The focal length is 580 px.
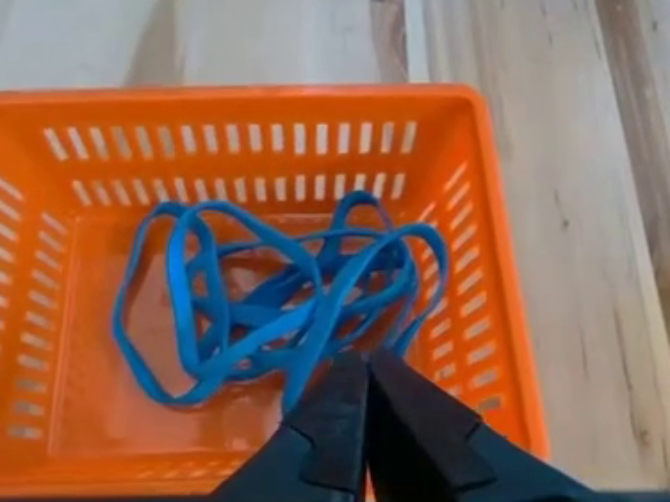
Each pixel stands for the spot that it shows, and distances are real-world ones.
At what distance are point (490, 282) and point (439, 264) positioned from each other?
0.030 metres

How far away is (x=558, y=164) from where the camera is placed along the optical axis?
0.233 meters

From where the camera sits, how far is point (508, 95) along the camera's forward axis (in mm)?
245

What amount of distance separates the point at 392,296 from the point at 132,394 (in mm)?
91

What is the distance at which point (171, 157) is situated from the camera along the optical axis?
18.7 cm

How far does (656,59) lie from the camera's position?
25.7 centimetres

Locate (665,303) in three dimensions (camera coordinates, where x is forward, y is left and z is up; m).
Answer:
(0.211, -0.119, -0.019)

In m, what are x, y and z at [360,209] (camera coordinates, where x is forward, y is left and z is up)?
(0.212, -0.009, 0.015)

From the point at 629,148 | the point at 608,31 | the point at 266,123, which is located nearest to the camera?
the point at 266,123

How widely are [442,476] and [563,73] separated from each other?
23.1cm

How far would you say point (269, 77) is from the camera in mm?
242

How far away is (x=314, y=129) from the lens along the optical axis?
0.180m

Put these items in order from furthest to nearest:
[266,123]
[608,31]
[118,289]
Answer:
[608,31] > [118,289] > [266,123]

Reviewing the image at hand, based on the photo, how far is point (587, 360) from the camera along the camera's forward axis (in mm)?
201

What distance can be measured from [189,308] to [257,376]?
0.031m

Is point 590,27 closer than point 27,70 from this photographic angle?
No

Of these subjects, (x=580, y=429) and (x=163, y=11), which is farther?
(x=163, y=11)

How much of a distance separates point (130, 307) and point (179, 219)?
0.115ft

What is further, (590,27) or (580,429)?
(590,27)

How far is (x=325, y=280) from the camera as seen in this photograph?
19.4 centimetres

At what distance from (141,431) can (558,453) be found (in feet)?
0.443

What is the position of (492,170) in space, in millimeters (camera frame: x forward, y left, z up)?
(163, -44, 22)

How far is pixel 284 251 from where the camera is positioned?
0.189m
